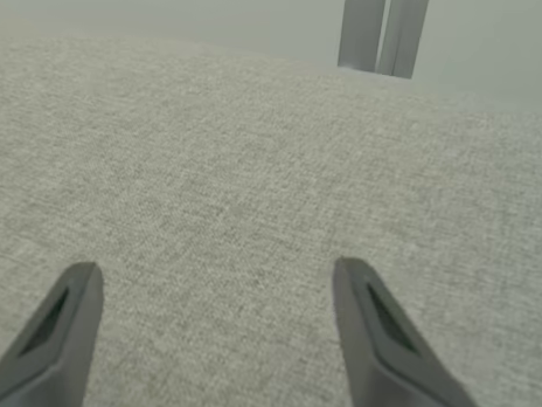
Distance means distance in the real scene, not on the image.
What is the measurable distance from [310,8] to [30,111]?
43.7cm

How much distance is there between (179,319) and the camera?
12.6 centimetres

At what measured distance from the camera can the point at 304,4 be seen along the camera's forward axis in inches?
23.30

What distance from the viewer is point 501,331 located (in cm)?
13.1

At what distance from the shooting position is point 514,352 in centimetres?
12.6

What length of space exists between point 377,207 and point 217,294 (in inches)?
2.22

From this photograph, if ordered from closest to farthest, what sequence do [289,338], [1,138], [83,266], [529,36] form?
[83,266]
[289,338]
[1,138]
[529,36]

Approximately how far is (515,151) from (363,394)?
0.137 meters

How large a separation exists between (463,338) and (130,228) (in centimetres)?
8.4

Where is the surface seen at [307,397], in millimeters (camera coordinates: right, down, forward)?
(7, 38, 113)

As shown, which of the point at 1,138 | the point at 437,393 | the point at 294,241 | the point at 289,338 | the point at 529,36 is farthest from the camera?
the point at 529,36

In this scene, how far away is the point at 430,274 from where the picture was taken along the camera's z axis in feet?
0.474

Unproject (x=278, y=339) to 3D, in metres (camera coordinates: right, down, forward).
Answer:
(0.002, 0.029, 0.124)

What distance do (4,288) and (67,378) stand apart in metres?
0.059

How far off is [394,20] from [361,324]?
1.697ft

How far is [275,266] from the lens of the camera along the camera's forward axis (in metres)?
0.143

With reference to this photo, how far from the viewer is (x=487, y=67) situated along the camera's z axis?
550 mm

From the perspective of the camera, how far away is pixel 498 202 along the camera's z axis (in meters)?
0.172

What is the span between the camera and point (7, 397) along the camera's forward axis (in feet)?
0.243

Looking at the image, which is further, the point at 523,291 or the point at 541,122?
the point at 541,122

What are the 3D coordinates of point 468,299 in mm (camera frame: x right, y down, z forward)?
(45, 22, 138)

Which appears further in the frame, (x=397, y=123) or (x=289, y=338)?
(x=397, y=123)
